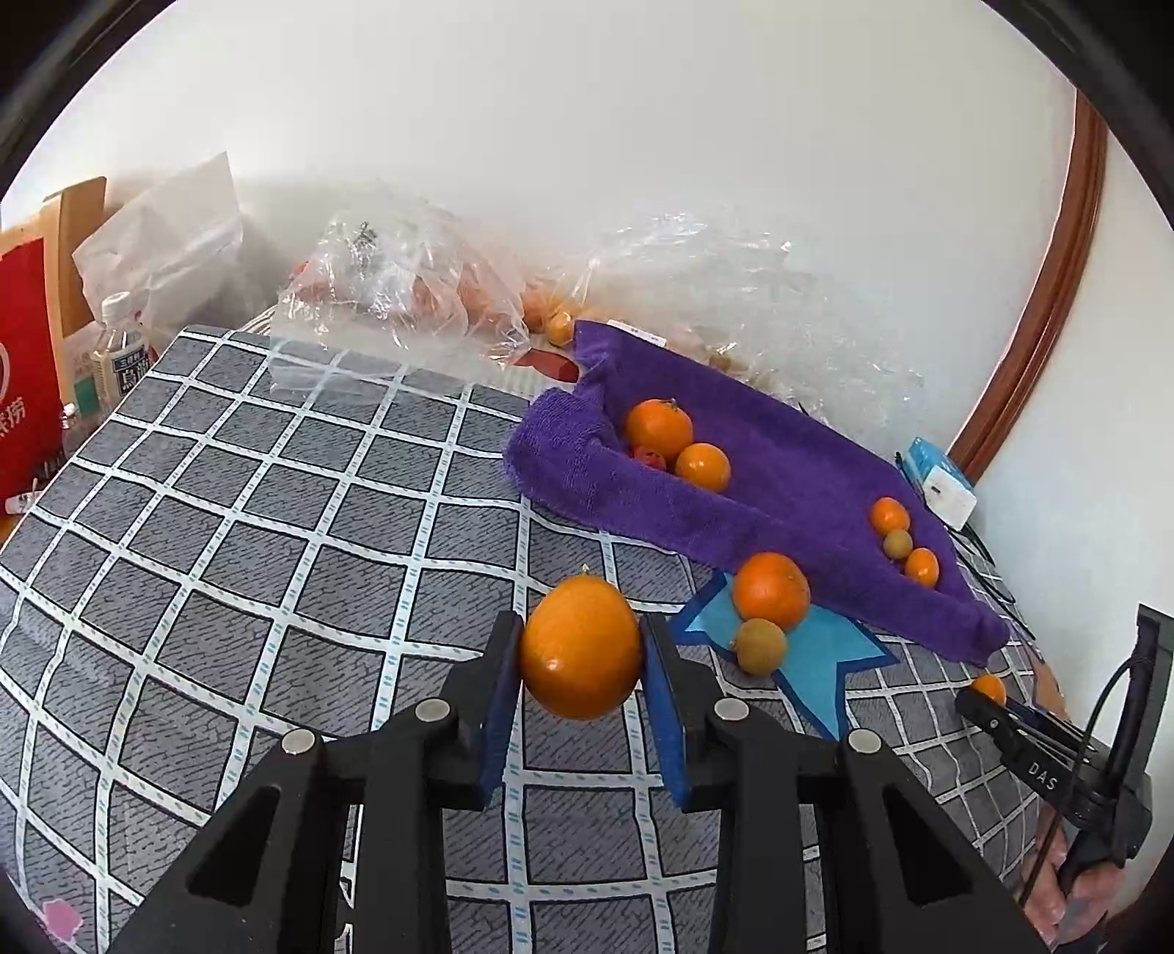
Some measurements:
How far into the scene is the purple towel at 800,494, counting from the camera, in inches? 12.7 inches.
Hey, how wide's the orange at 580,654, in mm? 32 millimeters
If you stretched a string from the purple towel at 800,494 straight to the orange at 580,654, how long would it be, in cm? Roughly 28.6 centimeters.
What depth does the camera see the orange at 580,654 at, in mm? Roughly 96 millimeters from the viewpoint.
